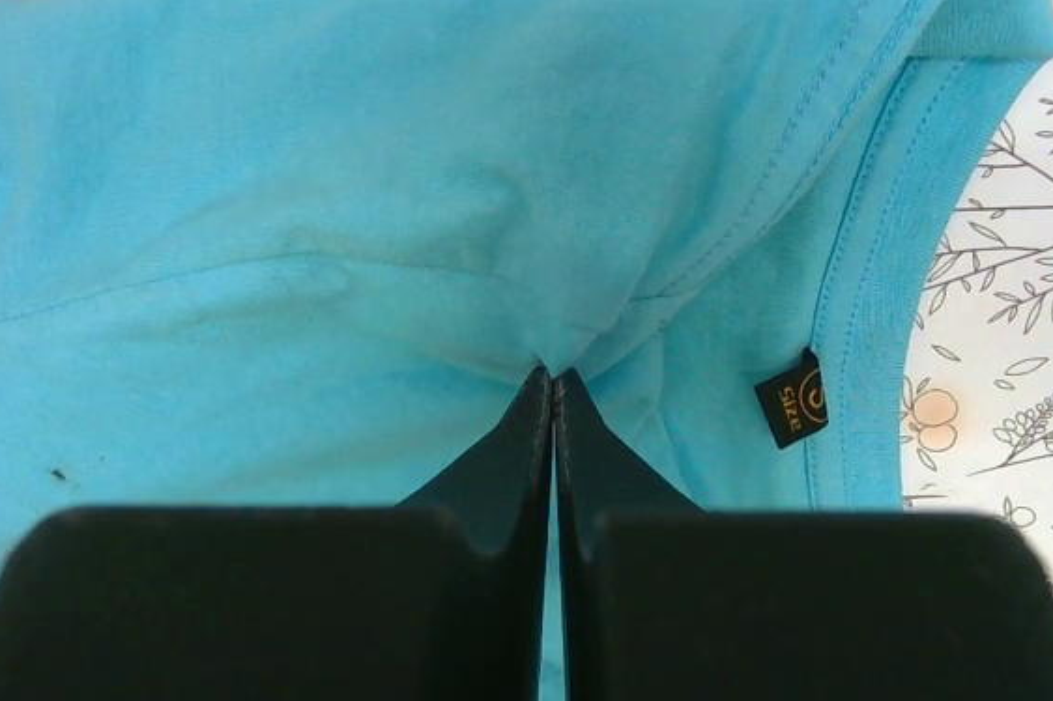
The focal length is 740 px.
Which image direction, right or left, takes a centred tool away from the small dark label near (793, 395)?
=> Left
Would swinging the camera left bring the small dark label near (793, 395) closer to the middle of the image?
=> No
